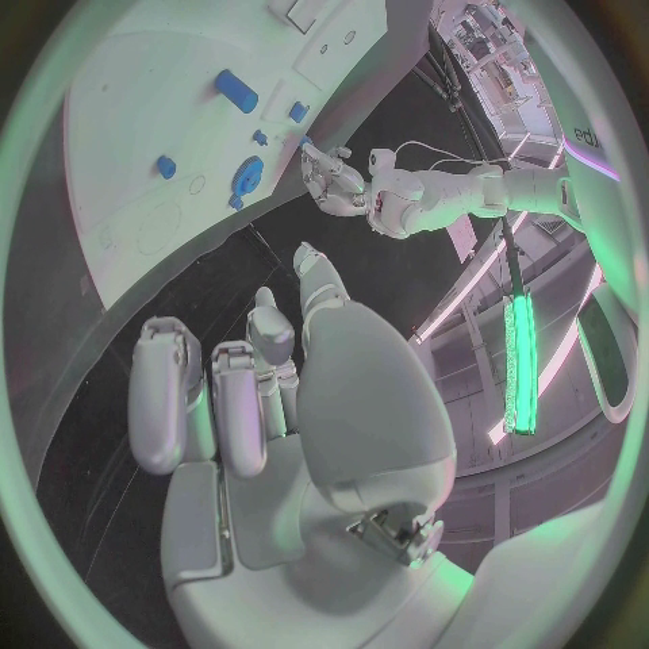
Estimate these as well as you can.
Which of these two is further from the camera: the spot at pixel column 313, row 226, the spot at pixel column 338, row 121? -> spot at pixel column 313, row 226
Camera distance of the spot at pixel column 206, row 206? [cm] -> 22.5
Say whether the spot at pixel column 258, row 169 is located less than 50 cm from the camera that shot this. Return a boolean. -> true
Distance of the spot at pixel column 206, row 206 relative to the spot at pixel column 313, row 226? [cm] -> 90.7
